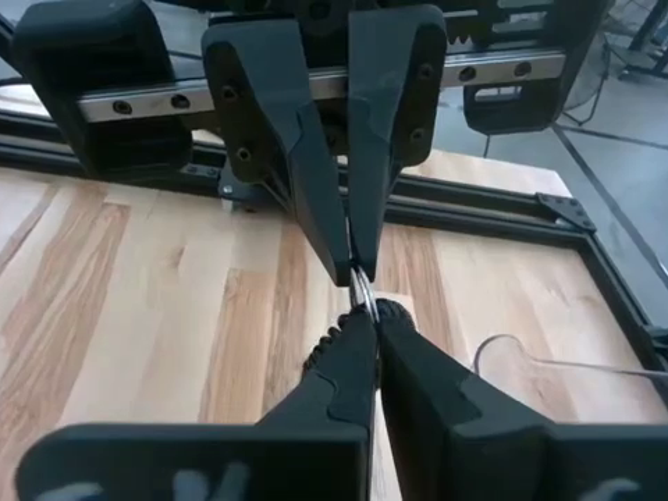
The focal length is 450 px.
3D dist the point at (441, 64) to the point at (614, 45) - 5291 mm
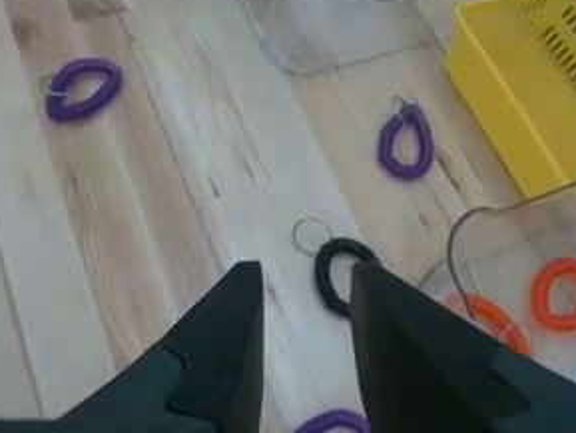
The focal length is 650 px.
3D dist the point at (162, 156) to the point at (373, 30) - 168 mm
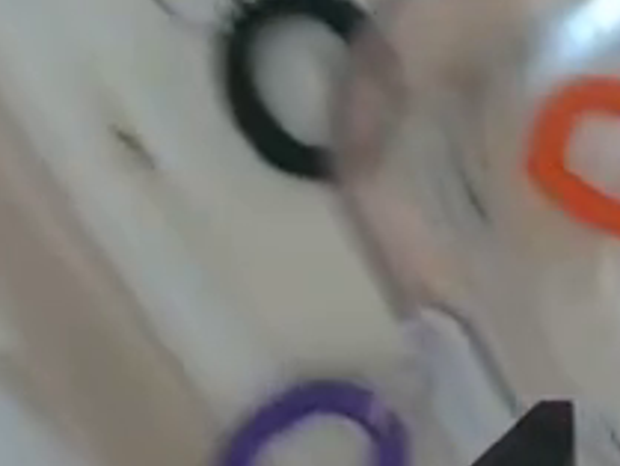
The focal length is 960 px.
3D dist the point at (446, 96) to the point at (464, 351) - 70 mm
